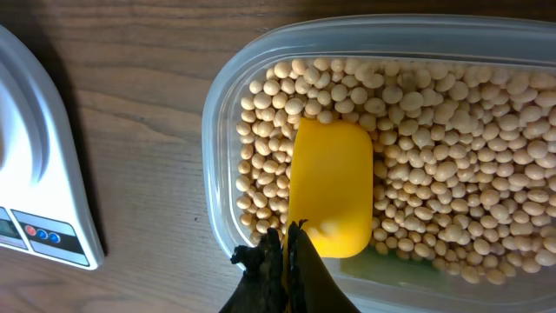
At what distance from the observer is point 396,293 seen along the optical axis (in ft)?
0.421

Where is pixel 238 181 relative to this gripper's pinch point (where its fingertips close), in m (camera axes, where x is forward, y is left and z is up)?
(0.039, 0.017, 0.022)

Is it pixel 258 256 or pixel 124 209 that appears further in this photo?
pixel 124 209

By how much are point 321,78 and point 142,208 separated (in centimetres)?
19.8

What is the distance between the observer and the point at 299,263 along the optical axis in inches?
2.82

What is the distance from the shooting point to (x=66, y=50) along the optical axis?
20.3 cm

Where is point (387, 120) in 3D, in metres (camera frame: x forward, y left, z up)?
(0.120, -0.048, 0.015)

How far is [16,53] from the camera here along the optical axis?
0.190 m

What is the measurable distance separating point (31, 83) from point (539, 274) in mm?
306

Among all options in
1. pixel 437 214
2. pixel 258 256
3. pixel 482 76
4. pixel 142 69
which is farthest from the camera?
pixel 142 69

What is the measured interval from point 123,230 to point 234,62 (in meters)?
0.223

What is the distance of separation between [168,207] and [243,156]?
5.23 inches

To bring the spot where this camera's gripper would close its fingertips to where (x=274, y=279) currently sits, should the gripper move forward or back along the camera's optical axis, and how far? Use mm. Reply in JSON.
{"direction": "back", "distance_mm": 26}

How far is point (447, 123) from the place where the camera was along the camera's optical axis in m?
0.115

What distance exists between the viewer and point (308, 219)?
0.113m

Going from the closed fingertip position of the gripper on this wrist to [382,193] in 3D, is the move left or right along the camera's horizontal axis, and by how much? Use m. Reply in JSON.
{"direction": "right", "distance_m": 0.051}

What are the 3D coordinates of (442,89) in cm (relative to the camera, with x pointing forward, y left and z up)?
(11.1, -6.6, 2.6)

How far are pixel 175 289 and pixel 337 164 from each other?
0.233 meters

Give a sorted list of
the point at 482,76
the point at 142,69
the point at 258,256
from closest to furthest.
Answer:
1. the point at 258,256
2. the point at 482,76
3. the point at 142,69

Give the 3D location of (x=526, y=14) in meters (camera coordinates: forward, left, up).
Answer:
(0.134, -0.120, 0.067)

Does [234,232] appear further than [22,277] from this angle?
No

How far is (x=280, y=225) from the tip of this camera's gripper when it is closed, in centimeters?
4.6

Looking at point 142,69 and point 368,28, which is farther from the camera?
point 142,69

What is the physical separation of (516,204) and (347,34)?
4.18 inches

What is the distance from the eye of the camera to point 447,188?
127mm

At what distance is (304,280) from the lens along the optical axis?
0.065 meters

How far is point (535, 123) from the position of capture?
0.356ft
